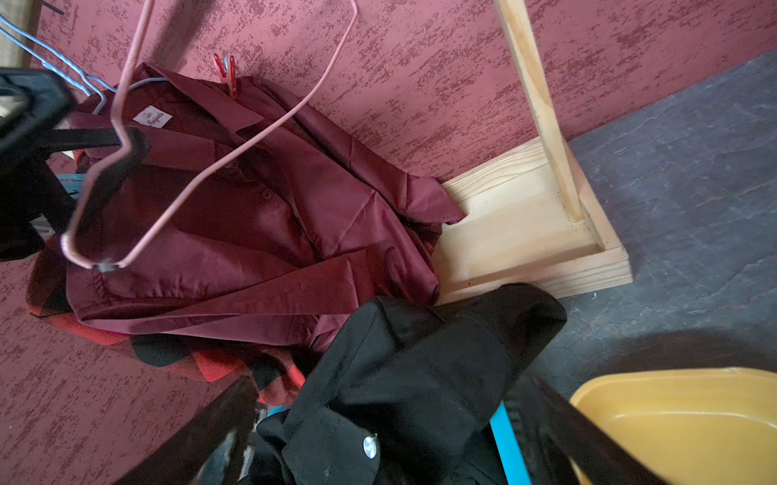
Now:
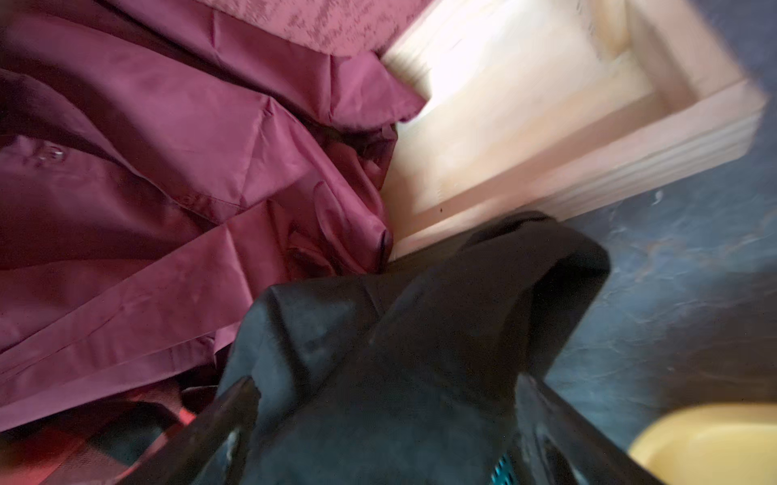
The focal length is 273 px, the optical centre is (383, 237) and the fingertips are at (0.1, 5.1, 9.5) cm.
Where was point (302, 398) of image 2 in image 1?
[400, 353]
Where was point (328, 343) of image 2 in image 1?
[412, 330]
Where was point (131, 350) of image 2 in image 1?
[302, 308]
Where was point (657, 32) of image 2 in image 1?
[590, 217]
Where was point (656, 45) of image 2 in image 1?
[591, 222]
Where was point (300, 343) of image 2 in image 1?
[396, 328]
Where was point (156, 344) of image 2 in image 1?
[312, 310]
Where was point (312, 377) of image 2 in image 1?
[405, 344]
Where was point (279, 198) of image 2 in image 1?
[370, 250]
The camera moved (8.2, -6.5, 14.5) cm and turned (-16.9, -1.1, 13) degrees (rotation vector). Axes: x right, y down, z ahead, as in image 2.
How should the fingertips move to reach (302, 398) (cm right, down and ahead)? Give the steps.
Match in image 1: (400, 353)
Lens distortion: small
Without the rotation = (400, 353) rotated by (16.9, 1.1, -13) degrees = (419, 260)
Shift in y = 260 − 398 = -138 px
Pixels from centre = 260 − 237 = 23 px
Depth = (focal length × move down − pixels from centre × move ahead) ÷ shift = (273 × (-6.5) − 23 × 14.5) ÷ (-138) = (-1774.5 − 333.5) ÷ (-138) = -2108 ÷ (-138) = 15.3 cm
Right of the camera ≈ -4.5 cm
Down from the camera ≈ 8.5 cm
Offset = (right, down, depth) − fingertips = (-4.5, 8.5, 15.3) − (0.1, 5.1, 9.5) = (-4.6, 3.4, 5.8) cm
Between the fingers? no
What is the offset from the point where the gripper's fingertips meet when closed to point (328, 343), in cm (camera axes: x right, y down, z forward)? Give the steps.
Match in image 1: (412, 330)
Lens distortion: small
Without the rotation = (412, 330) rotated by (16.9, 1.1, -13) degrees = (426, 238)
Shift in y = 238 − 343 = -105 px
Pixels from centre = 238 − 237 = 1 px
Depth = (focal length × move down − pixels from centre × move ahead) ÷ shift = (273 × (-6.5) − 1 × 14.5) ÷ (-105) = (-1774.5 − 14.5) ÷ (-105) = -1789 ÷ (-105) = 17.0 cm
Right of the camera ≈ -3.5 cm
Down from the camera ≈ 6.2 cm
Offset = (right, down, depth) − fingertips = (-3.5, 6.2, 17.0) − (0.1, 5.1, 9.5) = (-3.6, 1.1, 7.5) cm
Between the fingers? no
